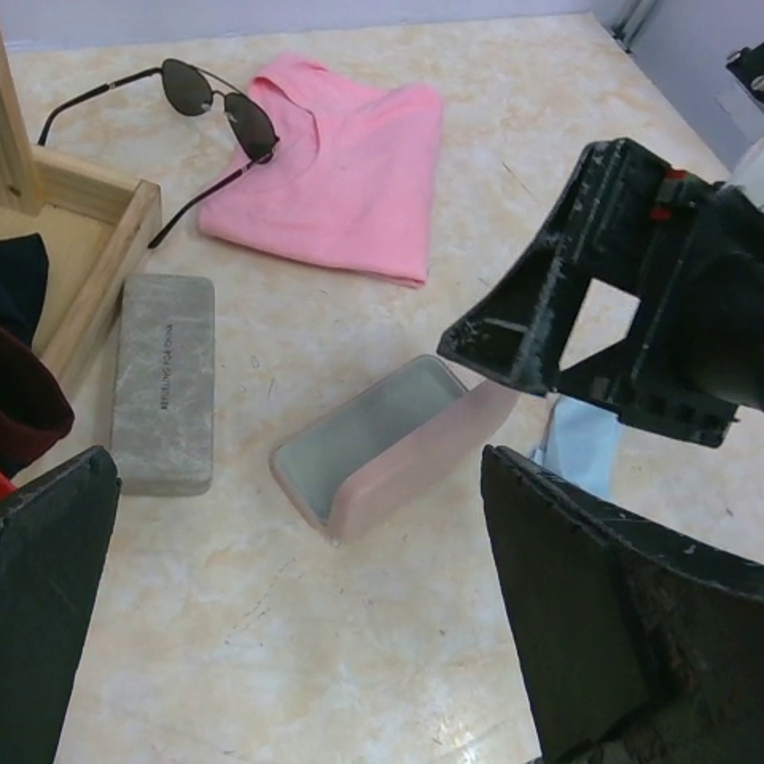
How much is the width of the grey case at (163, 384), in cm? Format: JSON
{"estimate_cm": 7}
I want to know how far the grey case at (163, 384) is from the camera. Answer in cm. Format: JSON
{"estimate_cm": 42}
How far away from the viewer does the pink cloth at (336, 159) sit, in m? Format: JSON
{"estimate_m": 0.56}
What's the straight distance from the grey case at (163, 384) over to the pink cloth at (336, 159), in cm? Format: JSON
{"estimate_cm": 28}
